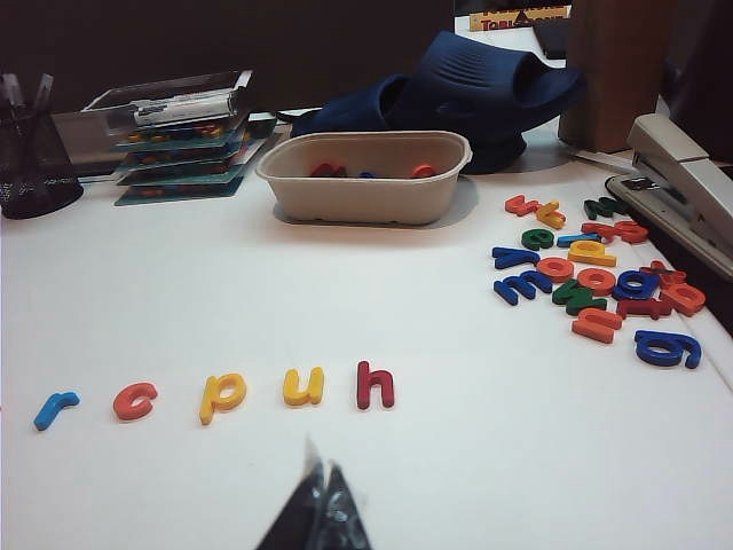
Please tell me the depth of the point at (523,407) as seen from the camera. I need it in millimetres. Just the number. 272
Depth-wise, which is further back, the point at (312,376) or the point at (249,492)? point at (312,376)
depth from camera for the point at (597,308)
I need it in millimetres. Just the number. 327
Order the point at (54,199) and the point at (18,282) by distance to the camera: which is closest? point at (18,282)
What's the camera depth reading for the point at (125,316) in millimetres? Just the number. 380
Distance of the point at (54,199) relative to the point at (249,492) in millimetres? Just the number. 455
